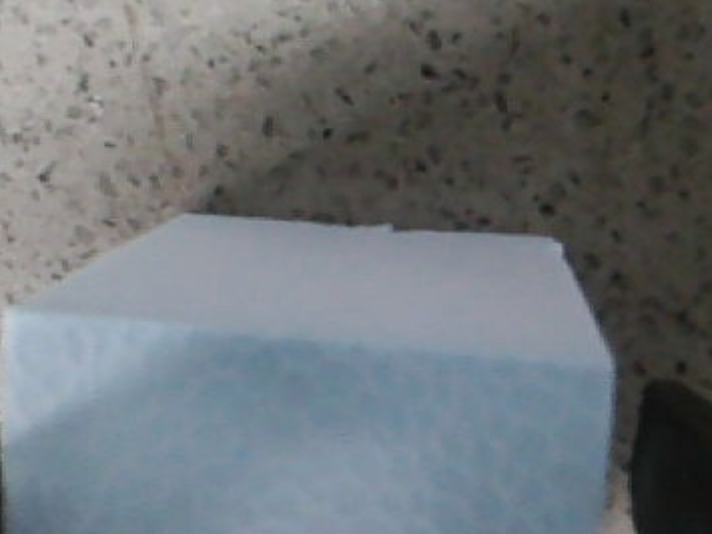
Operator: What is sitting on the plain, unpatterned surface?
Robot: The surface isn't plain but covered in dark flecks, and a pale blue, block-like object is on it.
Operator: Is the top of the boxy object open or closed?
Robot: Its top is closed, showing a flat face.
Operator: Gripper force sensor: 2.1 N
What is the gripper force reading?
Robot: 2.1 N
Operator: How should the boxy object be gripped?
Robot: Gently, by two opposite sides.
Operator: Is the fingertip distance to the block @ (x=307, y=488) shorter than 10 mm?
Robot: no
